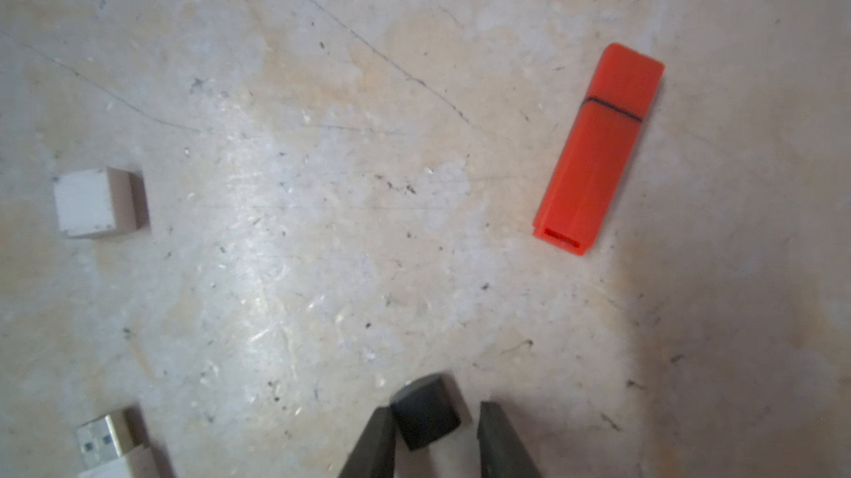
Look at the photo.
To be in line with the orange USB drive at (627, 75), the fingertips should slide 55 mm right.
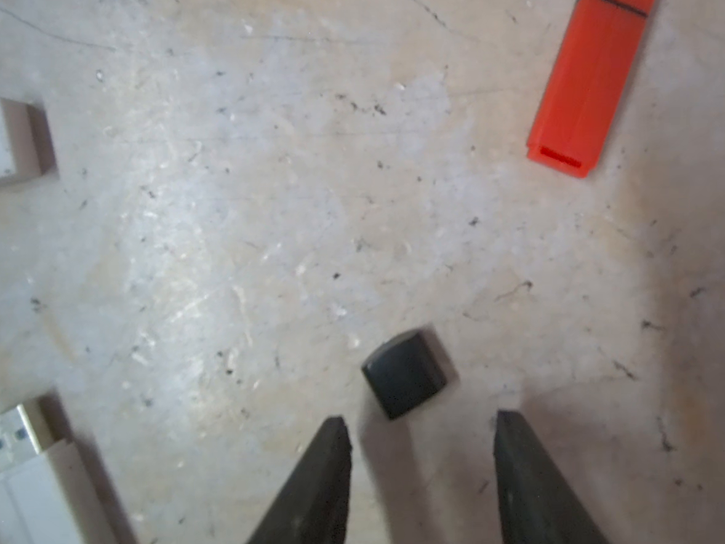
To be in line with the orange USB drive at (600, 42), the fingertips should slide 44 mm right.
